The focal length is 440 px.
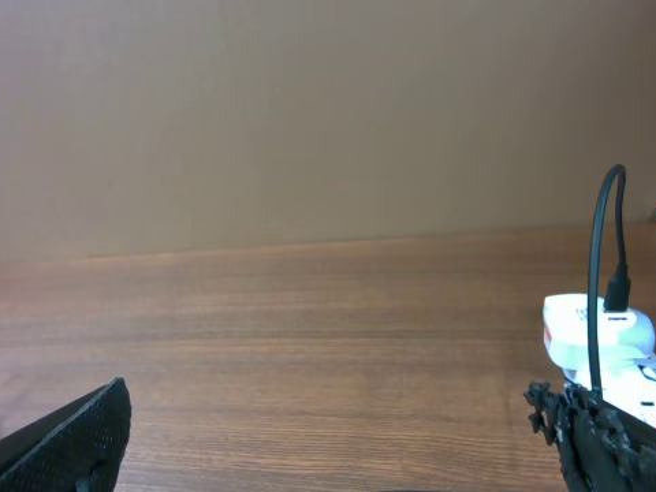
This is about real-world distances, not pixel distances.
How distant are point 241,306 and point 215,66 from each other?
31.1cm

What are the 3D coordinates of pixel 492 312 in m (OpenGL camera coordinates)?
(0.164, -0.066, -0.435)

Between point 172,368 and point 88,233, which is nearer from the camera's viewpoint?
point 172,368

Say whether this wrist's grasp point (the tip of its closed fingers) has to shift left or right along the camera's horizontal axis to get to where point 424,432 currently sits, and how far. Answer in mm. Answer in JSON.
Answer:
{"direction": "right", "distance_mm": 66}

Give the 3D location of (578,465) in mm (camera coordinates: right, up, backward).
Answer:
(49, -43, -84)

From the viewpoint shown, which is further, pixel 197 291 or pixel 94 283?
pixel 94 283

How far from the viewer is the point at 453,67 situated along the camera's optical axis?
0.526 m

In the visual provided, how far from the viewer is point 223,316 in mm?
507

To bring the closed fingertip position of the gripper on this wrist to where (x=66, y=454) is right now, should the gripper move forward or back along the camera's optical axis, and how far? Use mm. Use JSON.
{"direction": "back", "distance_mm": 20}

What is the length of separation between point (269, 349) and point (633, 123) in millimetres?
500

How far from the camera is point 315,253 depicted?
2.047 ft

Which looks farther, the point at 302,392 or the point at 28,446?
the point at 302,392

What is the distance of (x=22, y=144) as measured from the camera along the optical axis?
2.232ft

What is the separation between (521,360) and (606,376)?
0.235 ft

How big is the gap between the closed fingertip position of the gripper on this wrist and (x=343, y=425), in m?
0.260

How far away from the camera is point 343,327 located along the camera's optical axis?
45.0 cm

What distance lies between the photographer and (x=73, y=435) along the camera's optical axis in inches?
3.02

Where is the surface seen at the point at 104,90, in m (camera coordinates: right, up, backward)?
(-0.307, 0.214, -0.618)

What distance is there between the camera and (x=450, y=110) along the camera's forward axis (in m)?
0.548

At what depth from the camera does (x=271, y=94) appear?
1.901ft

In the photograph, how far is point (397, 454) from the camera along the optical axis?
304 mm

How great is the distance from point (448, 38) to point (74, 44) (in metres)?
0.487

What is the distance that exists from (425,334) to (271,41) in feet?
1.302

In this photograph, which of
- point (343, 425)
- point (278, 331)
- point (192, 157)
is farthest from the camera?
point (192, 157)

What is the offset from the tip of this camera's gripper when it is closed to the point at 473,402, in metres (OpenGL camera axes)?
(0.108, -0.085, -0.240)

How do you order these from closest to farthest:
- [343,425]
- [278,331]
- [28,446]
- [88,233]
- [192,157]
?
[28,446]
[343,425]
[278,331]
[192,157]
[88,233]

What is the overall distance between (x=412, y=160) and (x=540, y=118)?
164 mm
